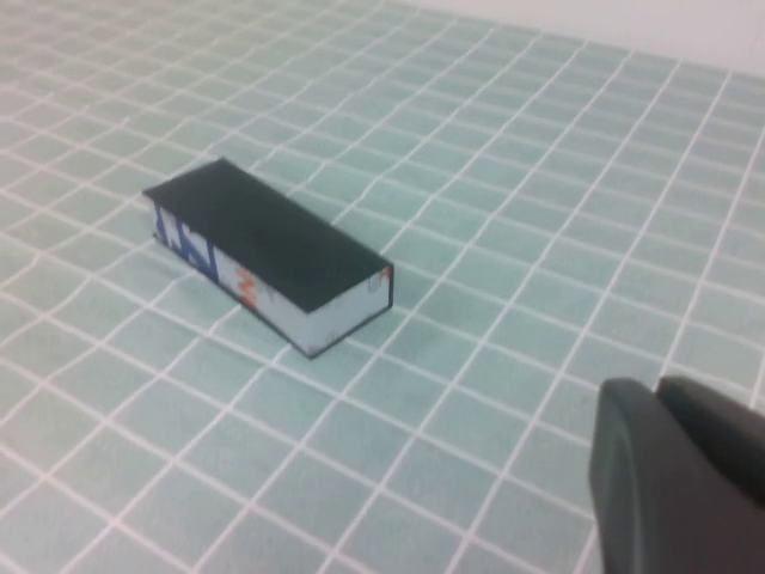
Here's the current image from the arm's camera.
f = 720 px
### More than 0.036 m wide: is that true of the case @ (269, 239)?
yes

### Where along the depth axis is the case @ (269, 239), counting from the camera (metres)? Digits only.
0.450

